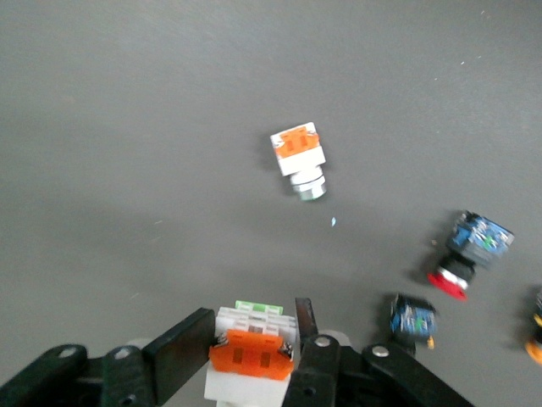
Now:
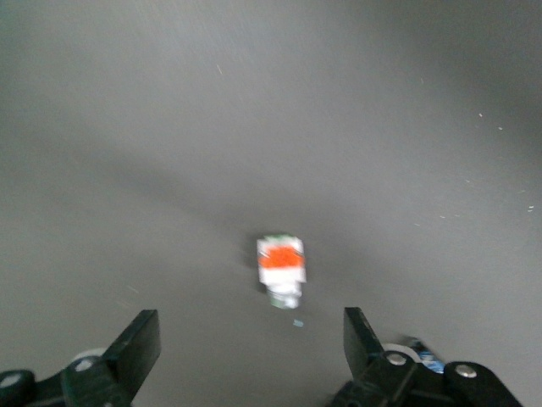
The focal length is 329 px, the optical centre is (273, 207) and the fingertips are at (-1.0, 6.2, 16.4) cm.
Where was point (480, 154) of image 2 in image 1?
out of view
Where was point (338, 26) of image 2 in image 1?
out of view
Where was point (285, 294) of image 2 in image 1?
[309, 182]
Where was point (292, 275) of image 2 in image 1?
[310, 158]
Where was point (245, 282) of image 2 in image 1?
[268, 188]
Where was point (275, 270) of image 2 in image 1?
[292, 156]
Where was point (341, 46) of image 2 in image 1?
out of view
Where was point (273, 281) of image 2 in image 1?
[293, 171]
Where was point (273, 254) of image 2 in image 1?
[286, 139]
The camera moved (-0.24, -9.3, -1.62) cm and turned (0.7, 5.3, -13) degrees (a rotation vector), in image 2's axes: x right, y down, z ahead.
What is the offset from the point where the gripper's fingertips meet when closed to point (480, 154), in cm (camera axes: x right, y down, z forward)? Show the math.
Same point in image 1: out of view, so can't triangulate
Depth by eye: about 29.7 cm
Right of the camera: about 18.9 cm
Down from the camera: about -4.8 cm
From the fingertips = (right, down, depth) - fingertips = (18.9, -4.8, 29.7) - (-1.0, 6.2, 16.4) = (19.9, -11.0, 13.3) cm
If I closed now, would that point be between the fingertips? no
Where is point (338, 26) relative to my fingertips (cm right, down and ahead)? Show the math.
Same point in image 1: out of view, so can't triangulate
Depth by eye: about 26.7 cm
Right of the camera = (x - centre x) * depth / focal length = (338 - 273) * 26.7 / 329 = 5.3 cm
Down from the camera = (y - centre y) * depth / focal length = (26 - 207) * 26.7 / 329 = -14.7 cm
From the fingertips = (right, down, depth) - fingertips = (5.3, -14.7, 26.7) - (-1.0, 6.2, 16.4) = (6.3, -20.9, 10.3) cm
If I closed now, would that point be between the fingertips? no
